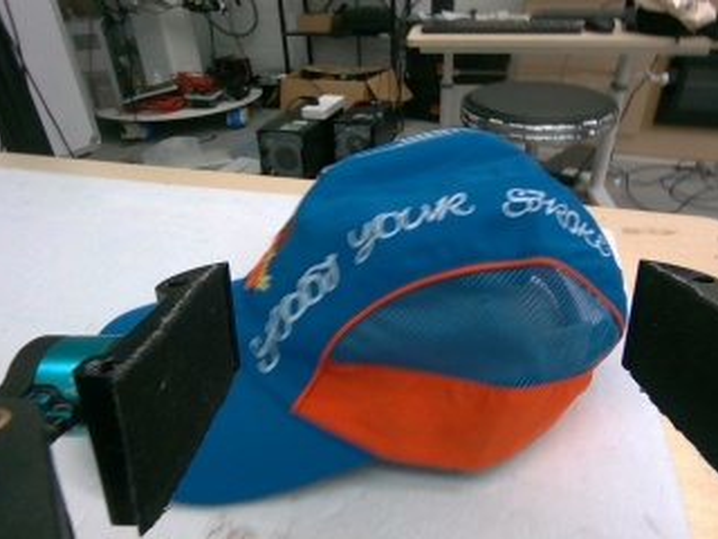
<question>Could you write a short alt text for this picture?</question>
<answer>A colourful cap lies on a white-covered table between the black fingers of a gripper.</answer>
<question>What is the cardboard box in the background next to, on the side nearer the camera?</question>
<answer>Black box-shaped equipment</answer>
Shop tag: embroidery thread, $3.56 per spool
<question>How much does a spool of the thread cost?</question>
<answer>$3.56</answer>
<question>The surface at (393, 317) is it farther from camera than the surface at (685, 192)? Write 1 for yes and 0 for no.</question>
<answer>0</answer>
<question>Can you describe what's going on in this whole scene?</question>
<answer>A blue and orange cap with mesh on its side and white lettering sits on a white surface, with dark gripper fingers on either side of it. Behind the table is a cluttered room with a desk, a round stool, a cardboard box, cables and assorted equipment.</answer>
